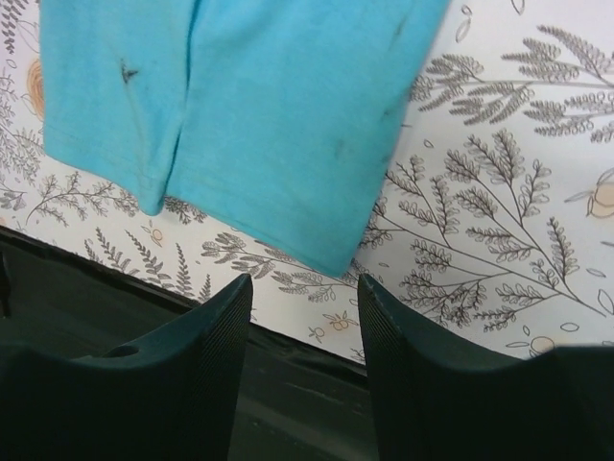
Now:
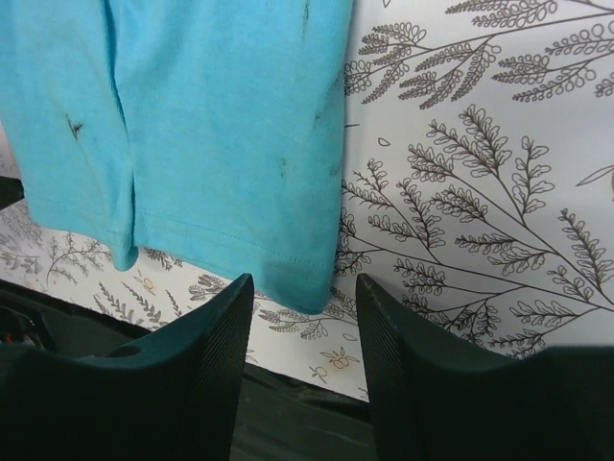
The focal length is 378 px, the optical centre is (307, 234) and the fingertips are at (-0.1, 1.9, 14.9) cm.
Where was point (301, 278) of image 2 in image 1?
[328, 245]
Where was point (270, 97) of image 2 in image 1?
[343, 88]
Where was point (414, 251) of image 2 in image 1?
[431, 234]
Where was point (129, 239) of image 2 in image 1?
[163, 187]
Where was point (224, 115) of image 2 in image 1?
[293, 94]
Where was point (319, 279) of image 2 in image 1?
[346, 247]
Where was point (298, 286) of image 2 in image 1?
[325, 251]
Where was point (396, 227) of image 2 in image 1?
[421, 213]
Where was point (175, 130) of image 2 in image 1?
[239, 97]
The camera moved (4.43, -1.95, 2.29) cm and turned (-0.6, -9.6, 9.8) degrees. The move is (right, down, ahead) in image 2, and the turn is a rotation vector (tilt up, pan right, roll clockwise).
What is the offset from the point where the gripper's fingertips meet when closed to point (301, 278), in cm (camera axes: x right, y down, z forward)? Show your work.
Same point in image 1: (328, 245)
Lens distortion: small
With the camera's turn undone = (328, 245) rotated by (0.6, 9.6, -9.8) degrees = (394, 232)
Disparity in x = 394 - 301 = 93 px
Pixels from centre = 394 - 307 = 87 px
Depth = (focal length * move right - pixels from centre * move ahead) / disparity = (378 * 4.43 - 87 * 2.29) / 93 = (1674.54 - 199.23) / 93 = 1475.31 / 93 = 15.9 cm
Right of the camera = (x - centre x) * depth / focal length = (301 - 307) * 15.9 / 378 = -0.3 cm
Down from the camera = (y - centre y) * depth / focal length = (278 - 234) * 15.9 / 378 = 1.9 cm
From the fingertips = (right, down, depth) - fingertips = (-0.3, 1.9, 15.9) - (-0.1, 1.9, 14.9) = (-0.2, 0.0, 1.0) cm
Between the fingers? maybe
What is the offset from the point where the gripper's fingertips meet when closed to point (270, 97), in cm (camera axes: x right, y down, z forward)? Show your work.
Same point in image 1: (343, 88)
Lens distortion: small
With the camera's turn undone = (343, 88) rotated by (0.6, 9.6, -9.8) degrees = (382, 70)
Disparity in x = 382 - 270 = 112 px
Pixels from centre = 382 - 307 = 75 px
Depth = (focal length * move right - pixels from centre * move ahead) / disparity = (378 * 4.43 - 75 * 2.29) / 112 = (1674.54 - 171.75) / 112 = 1502.79 / 112 = 13.4 cm
Right of the camera = (x - centre x) * depth / focal length = (270 - 307) * 13.4 / 378 = -1.3 cm
Down from the camera = (y - centre y) * depth / focal length = (97 - 234) * 13.4 / 378 = -4.9 cm
From the fingertips = (right, down, depth) - fingertips = (-1.3, -4.9, 13.4) - (-0.1, 1.9, 14.9) = (-1.2, -6.8, -1.5) cm
Between the fingers? no
